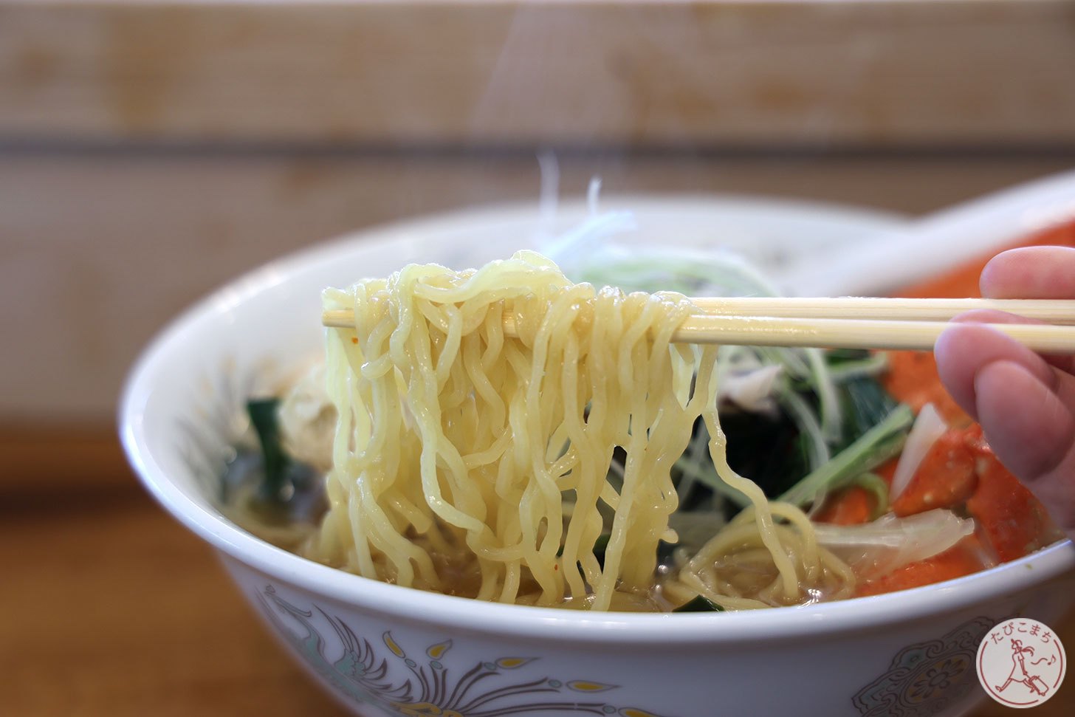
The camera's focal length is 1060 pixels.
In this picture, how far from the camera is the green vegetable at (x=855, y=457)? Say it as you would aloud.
Twenty-two centimetres
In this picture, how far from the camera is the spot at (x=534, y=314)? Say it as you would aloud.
Nineteen centimetres
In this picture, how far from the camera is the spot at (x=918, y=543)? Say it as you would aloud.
Nineteen centimetres
